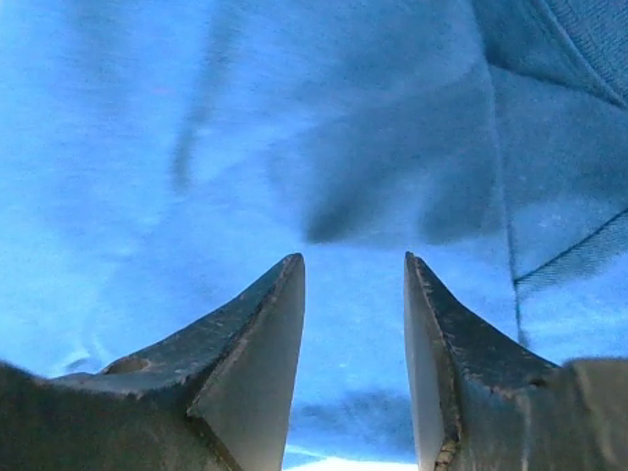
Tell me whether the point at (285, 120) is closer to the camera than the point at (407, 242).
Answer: Yes
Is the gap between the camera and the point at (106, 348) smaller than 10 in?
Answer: Yes
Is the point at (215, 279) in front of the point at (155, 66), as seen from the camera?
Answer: No
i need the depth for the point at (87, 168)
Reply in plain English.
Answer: 6.0 in, roughly.
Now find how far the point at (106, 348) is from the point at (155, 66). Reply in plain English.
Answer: I'd say 4.7 in.
